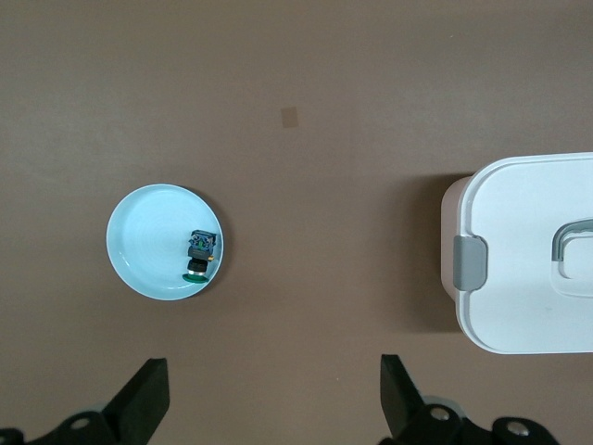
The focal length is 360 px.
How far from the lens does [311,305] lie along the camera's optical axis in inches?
23.07

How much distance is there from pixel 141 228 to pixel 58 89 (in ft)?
0.807

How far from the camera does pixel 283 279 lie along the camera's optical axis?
58.1 cm

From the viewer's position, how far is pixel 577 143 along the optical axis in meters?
0.541

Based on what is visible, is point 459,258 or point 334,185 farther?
point 334,185

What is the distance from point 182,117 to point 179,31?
0.411ft

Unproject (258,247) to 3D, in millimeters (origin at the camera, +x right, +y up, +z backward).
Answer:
(-65, -33, -574)

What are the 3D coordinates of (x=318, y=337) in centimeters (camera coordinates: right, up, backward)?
(3.1, -18.4, -59.3)

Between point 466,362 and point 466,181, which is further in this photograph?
point 466,362

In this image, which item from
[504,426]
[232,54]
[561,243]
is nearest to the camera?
[504,426]

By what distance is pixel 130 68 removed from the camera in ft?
1.775

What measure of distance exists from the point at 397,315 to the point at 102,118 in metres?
0.561

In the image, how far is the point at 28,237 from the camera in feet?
1.908

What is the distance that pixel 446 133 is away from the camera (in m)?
0.543

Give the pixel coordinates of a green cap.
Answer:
(197, 255)

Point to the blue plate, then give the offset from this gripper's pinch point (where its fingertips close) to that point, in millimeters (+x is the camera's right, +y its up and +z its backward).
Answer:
(147, 245), offset (-233, 32, -409)

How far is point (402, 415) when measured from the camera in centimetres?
11.6

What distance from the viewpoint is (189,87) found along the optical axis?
1.781 feet

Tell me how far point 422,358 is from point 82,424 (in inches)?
22.92
